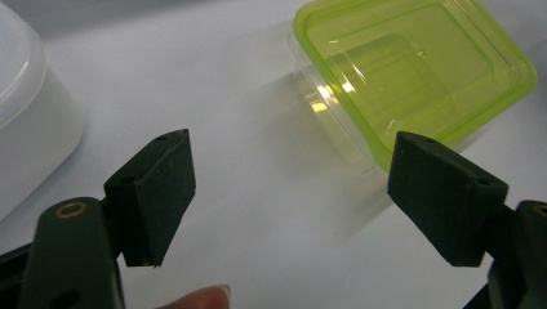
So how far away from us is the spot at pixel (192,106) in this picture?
I'd estimate 178 millimetres.

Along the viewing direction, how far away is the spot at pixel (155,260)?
Its depth is about 76 millimetres.

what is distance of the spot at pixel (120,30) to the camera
Somewhere near 185 millimetres.

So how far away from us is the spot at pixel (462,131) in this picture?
That's 160 millimetres.

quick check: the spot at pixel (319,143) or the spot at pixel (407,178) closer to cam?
Looks like the spot at pixel (407,178).

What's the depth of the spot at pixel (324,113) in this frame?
It's about 199 millimetres away.

